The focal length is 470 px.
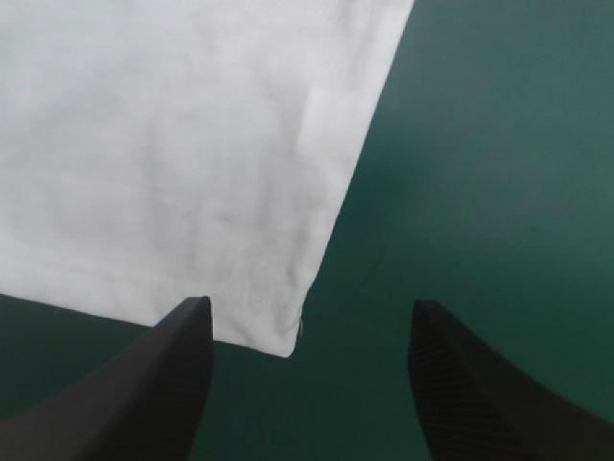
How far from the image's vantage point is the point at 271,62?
0.520 feet

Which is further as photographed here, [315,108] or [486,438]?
[315,108]

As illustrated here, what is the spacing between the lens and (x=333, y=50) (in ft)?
0.508

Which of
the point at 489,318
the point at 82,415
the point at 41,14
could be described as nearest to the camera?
the point at 82,415

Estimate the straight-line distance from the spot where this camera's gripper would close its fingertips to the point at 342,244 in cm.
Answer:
6.3

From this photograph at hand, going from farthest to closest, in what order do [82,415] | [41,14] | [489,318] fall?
1. [489,318]
2. [41,14]
3. [82,415]

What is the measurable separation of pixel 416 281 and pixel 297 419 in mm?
80

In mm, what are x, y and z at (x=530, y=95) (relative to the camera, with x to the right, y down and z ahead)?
(78, -39, 166)

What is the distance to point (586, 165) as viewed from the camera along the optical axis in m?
0.173

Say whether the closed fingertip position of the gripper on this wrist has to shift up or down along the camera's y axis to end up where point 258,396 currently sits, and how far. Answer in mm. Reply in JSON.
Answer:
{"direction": "down", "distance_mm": 47}

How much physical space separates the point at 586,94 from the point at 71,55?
6.88 inches

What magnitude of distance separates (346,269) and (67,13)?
0.130 m

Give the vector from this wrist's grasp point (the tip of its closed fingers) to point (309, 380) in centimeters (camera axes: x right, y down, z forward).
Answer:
(0.0, 4.0, 7.7)

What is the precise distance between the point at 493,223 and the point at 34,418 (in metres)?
0.157

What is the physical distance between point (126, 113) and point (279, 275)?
0.081 meters

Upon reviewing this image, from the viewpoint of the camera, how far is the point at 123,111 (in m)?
0.165

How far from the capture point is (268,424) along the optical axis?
205mm

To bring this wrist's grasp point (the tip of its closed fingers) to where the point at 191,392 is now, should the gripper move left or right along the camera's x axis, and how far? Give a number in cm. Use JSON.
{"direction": "left", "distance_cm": 2.6}

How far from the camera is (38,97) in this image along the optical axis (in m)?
0.163

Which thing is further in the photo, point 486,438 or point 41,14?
point 41,14

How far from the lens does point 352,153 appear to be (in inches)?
6.71

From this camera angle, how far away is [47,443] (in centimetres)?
6.1

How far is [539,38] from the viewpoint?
161 mm

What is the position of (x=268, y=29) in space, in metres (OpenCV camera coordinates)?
(-0.012, -0.058, 0.156)

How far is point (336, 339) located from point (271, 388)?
0.117ft

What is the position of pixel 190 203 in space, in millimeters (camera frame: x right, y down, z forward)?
(-43, -2, 175)

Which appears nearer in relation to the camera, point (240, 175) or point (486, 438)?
point (486, 438)
